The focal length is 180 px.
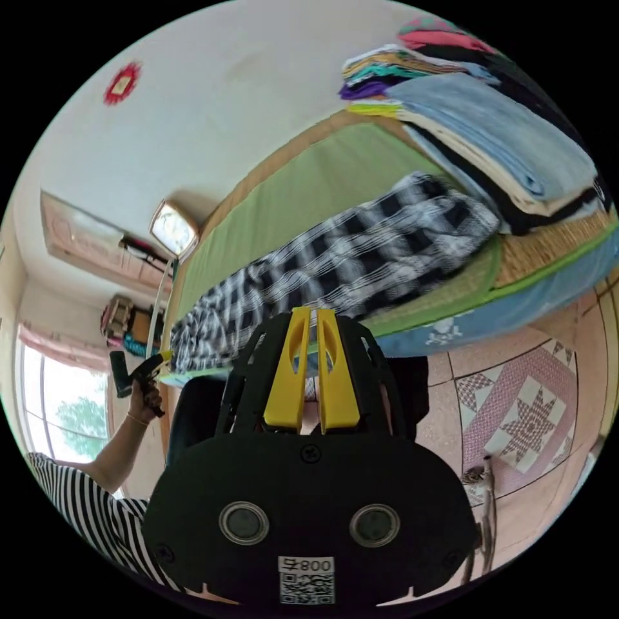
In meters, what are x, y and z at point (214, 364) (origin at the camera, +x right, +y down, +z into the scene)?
(-0.242, 0.128, 0.420)

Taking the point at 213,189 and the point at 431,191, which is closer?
the point at 431,191

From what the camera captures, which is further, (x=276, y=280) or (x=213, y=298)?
(x=213, y=298)

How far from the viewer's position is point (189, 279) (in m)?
0.808

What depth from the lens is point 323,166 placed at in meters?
0.414

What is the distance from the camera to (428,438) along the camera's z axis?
57.6 cm

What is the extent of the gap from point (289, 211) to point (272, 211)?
84 millimetres

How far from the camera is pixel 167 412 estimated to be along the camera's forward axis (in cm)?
197.9

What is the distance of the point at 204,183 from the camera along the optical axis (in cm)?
74.5

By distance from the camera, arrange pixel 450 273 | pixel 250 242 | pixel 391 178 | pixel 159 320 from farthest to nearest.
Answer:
pixel 159 320 > pixel 250 242 > pixel 391 178 > pixel 450 273

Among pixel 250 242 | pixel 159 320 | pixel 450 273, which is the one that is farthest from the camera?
pixel 159 320

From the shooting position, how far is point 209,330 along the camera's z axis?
49.3 centimetres

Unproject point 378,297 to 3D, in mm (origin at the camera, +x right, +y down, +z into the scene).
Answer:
(95, -24, 232)

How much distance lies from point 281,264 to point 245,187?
659 millimetres

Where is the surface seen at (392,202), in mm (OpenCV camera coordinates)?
(136, -181, 239)

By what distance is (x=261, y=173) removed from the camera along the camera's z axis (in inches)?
25.88

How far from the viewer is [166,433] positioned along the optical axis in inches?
73.61

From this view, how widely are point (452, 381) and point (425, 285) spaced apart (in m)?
0.682

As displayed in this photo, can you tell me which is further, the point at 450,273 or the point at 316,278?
the point at 316,278

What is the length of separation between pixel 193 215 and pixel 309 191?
37.03 inches

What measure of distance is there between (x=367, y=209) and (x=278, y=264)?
0.209 metres

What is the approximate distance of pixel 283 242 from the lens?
403 millimetres

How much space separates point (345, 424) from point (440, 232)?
26.5 cm
